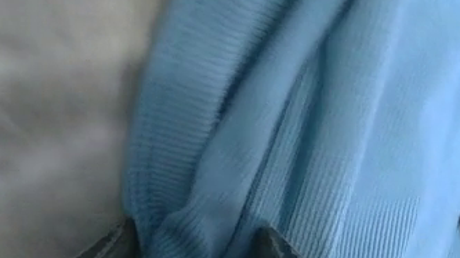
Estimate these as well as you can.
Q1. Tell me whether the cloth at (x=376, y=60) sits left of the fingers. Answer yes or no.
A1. No

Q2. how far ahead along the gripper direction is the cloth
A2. ~3.8 cm

